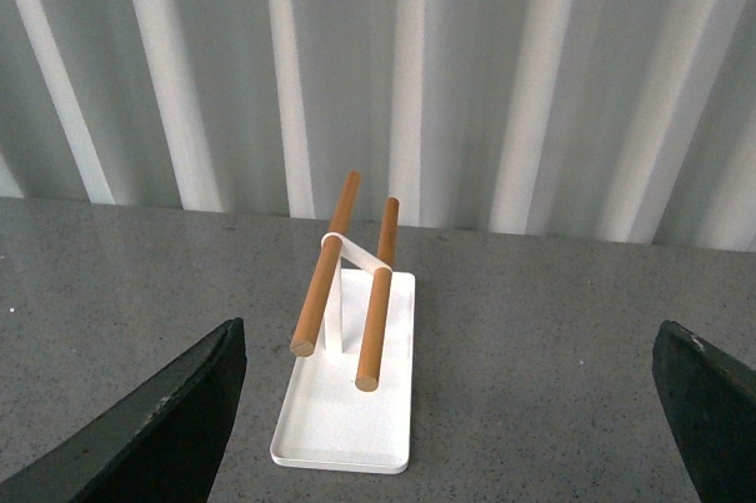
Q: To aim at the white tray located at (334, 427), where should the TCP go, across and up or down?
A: left: 61 millimeters, down: 266 millimeters
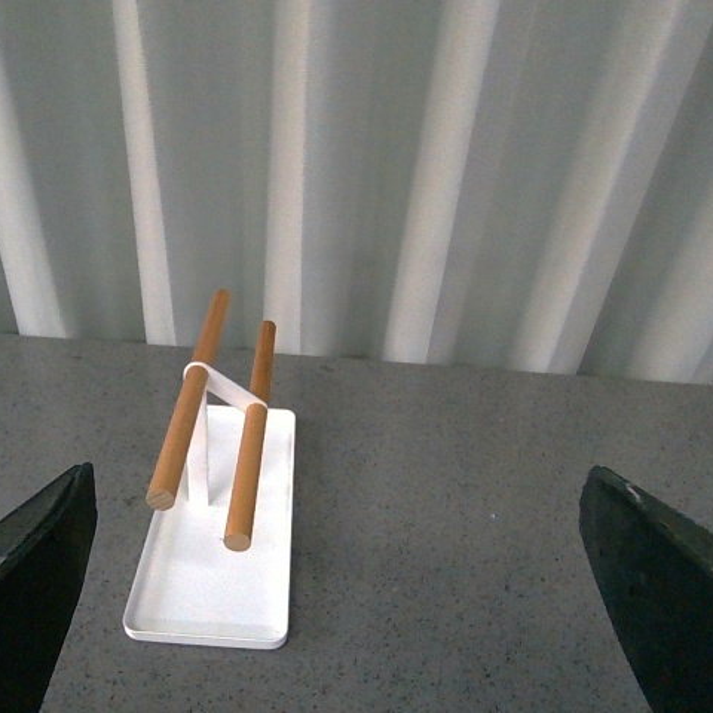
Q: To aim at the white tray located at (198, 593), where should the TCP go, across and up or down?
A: left: 63 millimeters, down: 266 millimeters
